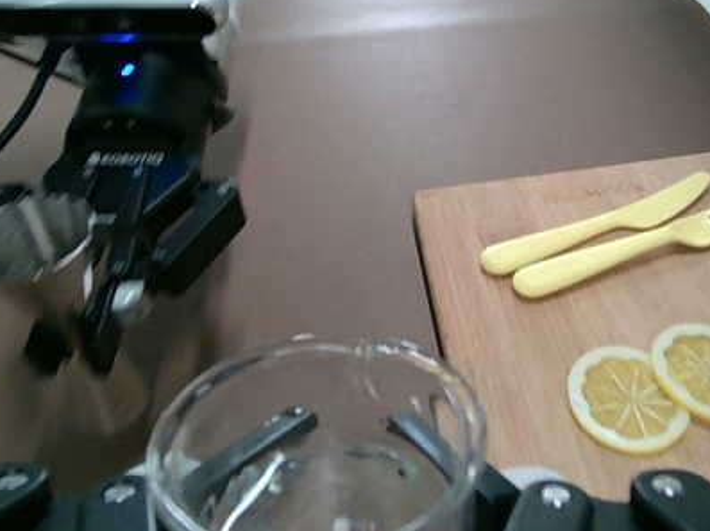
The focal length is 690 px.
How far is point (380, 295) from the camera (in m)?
0.425
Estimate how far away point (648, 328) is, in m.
0.368
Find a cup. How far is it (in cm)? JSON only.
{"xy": [315, 465], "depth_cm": 14.2}
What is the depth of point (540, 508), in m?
0.108
